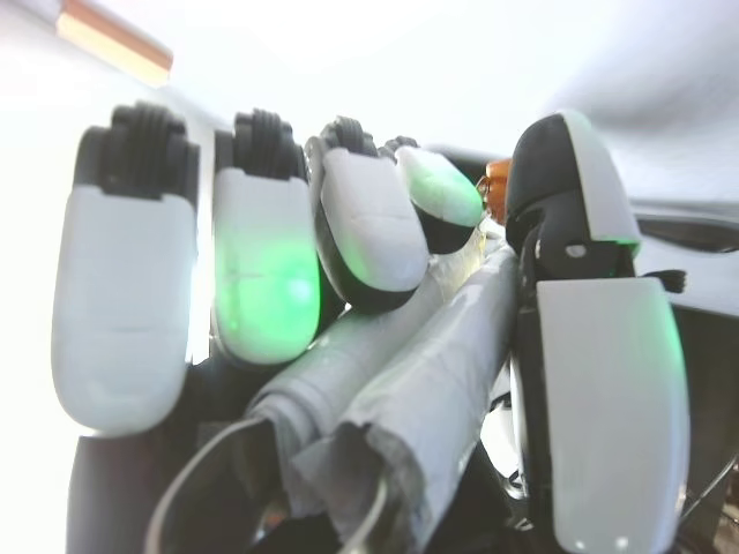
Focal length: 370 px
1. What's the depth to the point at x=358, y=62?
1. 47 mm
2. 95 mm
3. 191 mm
3
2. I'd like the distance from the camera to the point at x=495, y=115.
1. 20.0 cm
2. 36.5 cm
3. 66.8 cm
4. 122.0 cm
1
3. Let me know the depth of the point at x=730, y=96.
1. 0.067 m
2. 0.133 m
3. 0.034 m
2
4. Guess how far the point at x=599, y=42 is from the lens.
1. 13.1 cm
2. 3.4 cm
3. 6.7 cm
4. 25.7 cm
1
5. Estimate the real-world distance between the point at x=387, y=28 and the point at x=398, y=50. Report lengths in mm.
14 mm
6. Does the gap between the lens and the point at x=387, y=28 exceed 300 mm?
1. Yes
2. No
2
